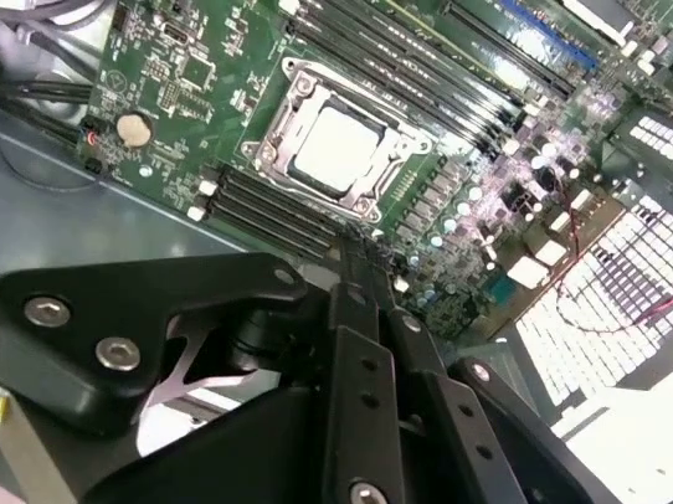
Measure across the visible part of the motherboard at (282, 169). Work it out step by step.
Actual span ≈ 32.3 cm
Opposite edges: (88, 169), (597, 169)
Apparent span = 597 − 88 = 509 px
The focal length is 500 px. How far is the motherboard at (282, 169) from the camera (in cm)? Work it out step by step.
Depth = focal length × actual span ÷ apparent span = 500 × 32.3 ÷ 509 = 31.7 cm
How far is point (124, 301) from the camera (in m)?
0.083
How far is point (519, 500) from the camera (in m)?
0.074
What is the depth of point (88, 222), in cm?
28.1
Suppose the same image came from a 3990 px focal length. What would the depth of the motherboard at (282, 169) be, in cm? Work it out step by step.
Depth = focal length × actual span ÷ apparent span = 3990 × 32.3 ÷ 509 = 253.2 cm
